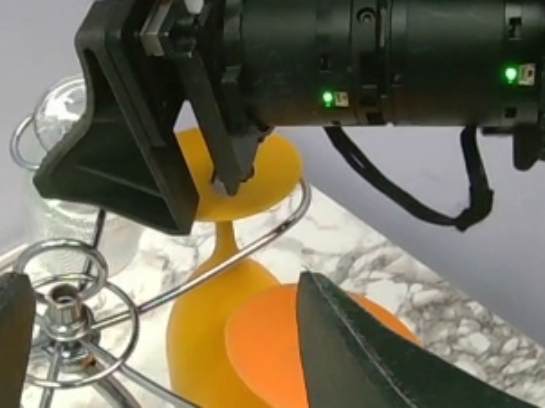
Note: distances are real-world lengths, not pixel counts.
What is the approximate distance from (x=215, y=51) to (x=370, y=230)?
0.589m

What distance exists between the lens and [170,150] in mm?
260

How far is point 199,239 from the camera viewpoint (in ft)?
2.487

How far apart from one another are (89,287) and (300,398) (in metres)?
0.091

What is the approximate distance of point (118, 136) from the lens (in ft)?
0.887

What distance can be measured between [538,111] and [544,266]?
0.535 metres

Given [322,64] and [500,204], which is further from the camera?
[500,204]

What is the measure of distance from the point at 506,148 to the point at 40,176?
20.14 inches

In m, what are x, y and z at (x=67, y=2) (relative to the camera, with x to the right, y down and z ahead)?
(-0.179, -0.176, 0.601)

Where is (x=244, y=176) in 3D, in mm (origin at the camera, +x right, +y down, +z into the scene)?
(-11, -11, 277)

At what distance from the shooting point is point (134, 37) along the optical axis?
222 millimetres

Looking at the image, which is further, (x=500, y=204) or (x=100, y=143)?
(x=500, y=204)

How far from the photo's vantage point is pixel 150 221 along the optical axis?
29.0 cm

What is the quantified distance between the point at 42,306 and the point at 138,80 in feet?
0.324

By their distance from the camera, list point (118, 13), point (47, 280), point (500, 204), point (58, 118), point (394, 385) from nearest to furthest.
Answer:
point (394, 385), point (118, 13), point (47, 280), point (58, 118), point (500, 204)

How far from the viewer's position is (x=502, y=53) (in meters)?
0.223

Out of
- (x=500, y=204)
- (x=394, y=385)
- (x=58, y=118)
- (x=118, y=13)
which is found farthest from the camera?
(x=500, y=204)

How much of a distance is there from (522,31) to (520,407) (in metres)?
0.162

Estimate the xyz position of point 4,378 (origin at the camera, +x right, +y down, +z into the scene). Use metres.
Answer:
(-0.047, 0.031, 0.121)

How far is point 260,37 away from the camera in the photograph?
9.59 inches

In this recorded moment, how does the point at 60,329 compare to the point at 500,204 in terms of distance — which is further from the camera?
the point at 500,204

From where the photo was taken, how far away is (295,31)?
0.789 ft

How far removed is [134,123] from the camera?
24.1cm
